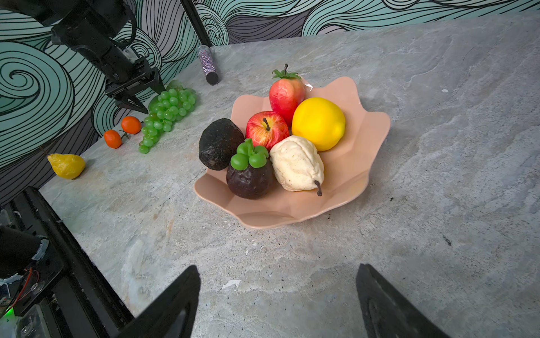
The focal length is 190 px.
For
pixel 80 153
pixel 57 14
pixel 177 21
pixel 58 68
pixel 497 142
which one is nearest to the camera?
pixel 497 142

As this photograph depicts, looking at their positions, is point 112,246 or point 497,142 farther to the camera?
point 112,246

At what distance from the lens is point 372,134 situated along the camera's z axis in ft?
0.728

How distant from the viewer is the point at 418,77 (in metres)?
0.338

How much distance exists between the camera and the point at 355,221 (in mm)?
222

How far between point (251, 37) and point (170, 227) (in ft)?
2.260

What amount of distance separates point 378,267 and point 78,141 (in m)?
0.812

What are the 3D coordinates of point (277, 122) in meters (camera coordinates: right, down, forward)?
(0.000, -0.057, 0.266)

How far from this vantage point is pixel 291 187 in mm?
223

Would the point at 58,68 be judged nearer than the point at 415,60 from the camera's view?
No

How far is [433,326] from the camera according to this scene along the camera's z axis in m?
0.062

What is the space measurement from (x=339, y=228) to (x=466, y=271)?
11.2 cm

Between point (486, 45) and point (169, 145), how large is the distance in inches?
25.54

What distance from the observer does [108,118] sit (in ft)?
2.018

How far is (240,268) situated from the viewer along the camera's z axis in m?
0.227

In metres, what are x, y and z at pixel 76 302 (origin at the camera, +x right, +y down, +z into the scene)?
(-0.276, 0.174, 0.260)

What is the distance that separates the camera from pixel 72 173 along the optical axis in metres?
0.446
